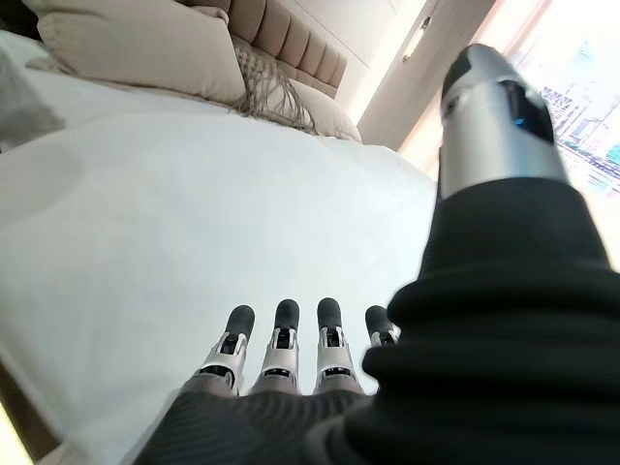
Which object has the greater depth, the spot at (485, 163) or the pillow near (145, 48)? The pillow near (145, 48) sits farther back.
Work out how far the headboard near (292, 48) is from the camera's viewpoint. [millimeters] 1622 mm from the camera.
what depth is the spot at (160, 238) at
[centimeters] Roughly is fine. Roughly 36 cm.
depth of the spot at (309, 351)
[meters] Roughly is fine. I'd say 0.26 m.
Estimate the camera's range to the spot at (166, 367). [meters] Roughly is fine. Roughly 0.28 m from the viewpoint.
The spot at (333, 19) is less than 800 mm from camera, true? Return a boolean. False
